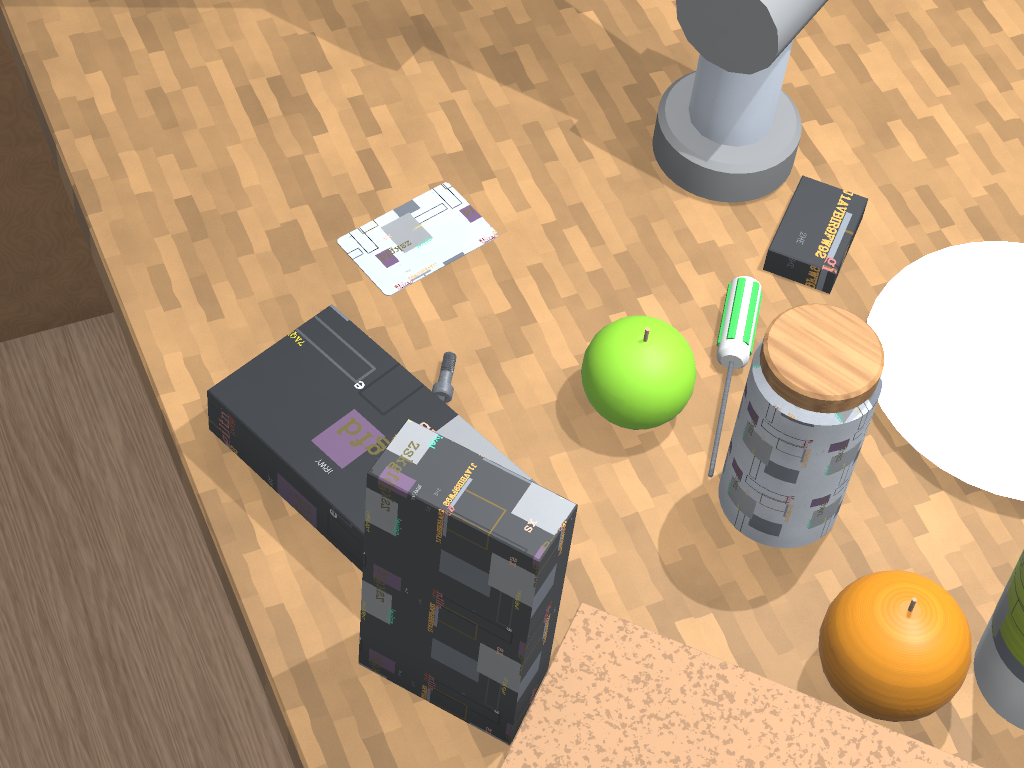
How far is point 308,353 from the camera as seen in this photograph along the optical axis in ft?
4.155

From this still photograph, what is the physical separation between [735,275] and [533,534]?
1.279 feet

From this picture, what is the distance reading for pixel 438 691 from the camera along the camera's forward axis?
1.168 metres

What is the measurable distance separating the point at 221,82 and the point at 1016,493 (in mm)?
565

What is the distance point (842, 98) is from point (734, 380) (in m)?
0.253

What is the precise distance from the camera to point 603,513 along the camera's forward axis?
126.3cm

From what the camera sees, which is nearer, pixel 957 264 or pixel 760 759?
pixel 760 759

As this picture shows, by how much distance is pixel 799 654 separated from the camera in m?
1.218

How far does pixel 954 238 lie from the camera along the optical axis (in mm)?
1408

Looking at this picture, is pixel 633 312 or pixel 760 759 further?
pixel 633 312

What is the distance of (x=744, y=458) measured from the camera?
3.979ft

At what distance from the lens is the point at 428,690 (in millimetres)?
1173

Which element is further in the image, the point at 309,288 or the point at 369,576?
the point at 309,288

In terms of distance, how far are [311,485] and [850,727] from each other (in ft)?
1.032

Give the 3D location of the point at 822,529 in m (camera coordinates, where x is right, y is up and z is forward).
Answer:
(0.174, -0.081, 1.249)

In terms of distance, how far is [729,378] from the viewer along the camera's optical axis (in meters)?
1.313

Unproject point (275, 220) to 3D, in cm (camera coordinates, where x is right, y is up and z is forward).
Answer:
(-14.5, 10.1, 137.4)
